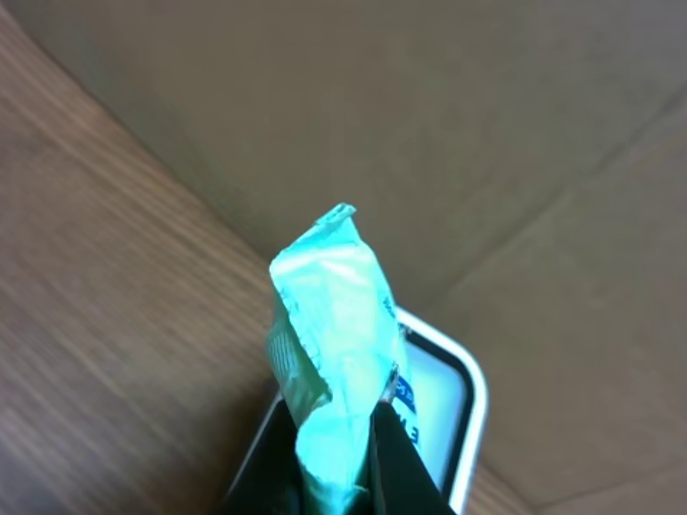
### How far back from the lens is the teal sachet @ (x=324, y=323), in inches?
I'd say 3.4 inches.

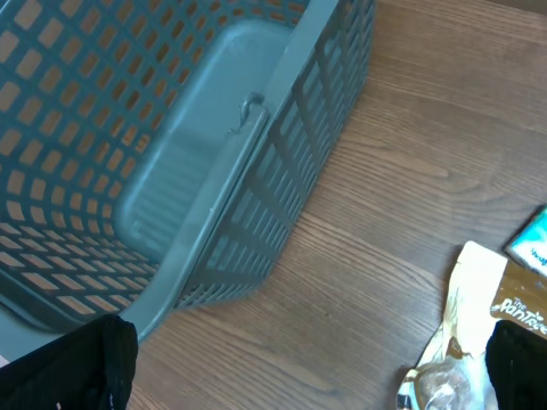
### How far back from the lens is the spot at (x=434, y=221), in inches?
I'd say 16.5 inches.

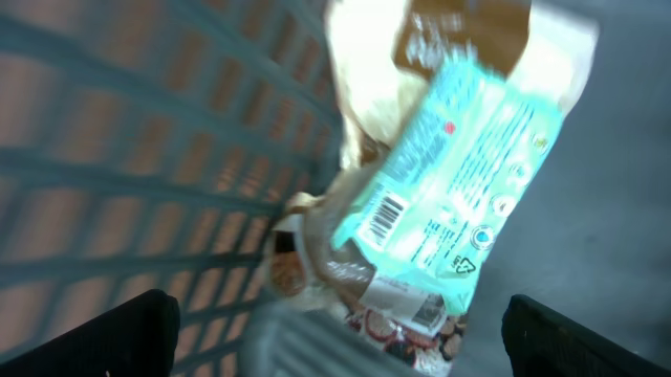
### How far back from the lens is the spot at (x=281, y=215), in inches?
I'd say 9.0 inches.

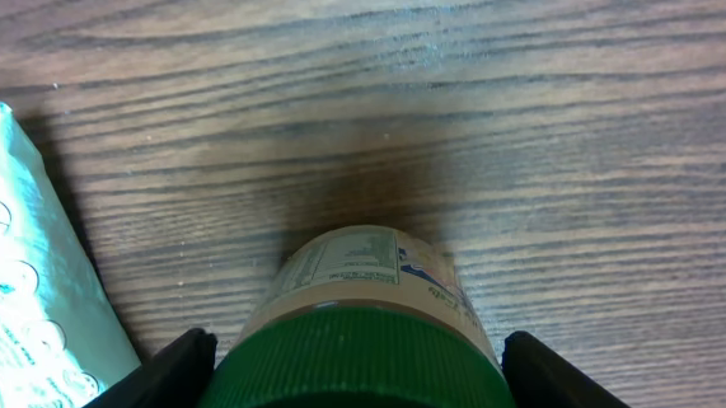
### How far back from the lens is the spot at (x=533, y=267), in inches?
I'd say 5.5 inches.

